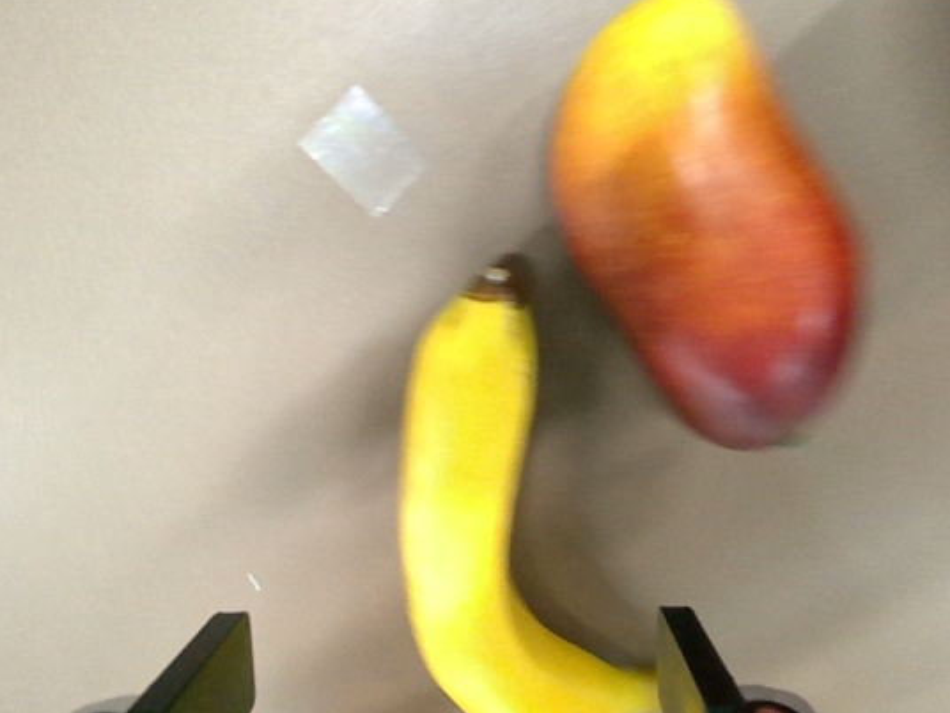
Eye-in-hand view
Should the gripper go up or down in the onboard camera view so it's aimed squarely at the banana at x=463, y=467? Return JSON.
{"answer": "up"}

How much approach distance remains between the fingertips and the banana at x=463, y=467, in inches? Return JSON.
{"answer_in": 1.3}

